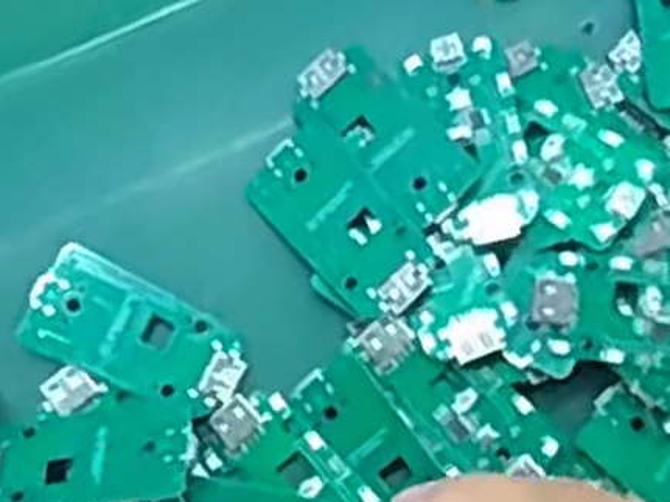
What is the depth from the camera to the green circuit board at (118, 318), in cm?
34.8
